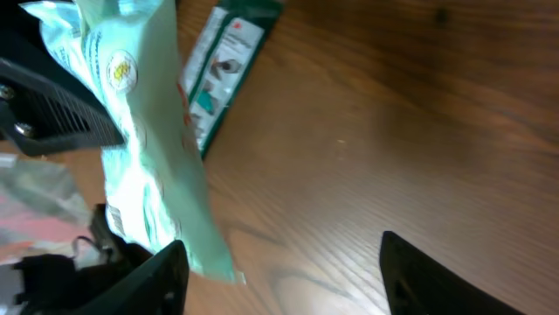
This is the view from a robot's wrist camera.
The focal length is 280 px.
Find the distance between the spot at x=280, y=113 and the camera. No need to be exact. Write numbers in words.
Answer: Thirteen inches.
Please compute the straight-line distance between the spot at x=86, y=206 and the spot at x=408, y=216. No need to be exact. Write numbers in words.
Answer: Twenty-eight inches.
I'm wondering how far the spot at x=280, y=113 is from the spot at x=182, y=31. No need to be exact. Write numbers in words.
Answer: Eleven inches.
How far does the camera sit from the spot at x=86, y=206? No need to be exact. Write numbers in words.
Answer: Twenty-six inches.
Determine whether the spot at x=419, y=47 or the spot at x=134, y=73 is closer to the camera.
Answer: The spot at x=134, y=73.
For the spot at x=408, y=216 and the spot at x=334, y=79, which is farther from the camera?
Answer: The spot at x=334, y=79.
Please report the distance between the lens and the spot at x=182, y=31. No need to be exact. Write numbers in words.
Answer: Nineteen inches.
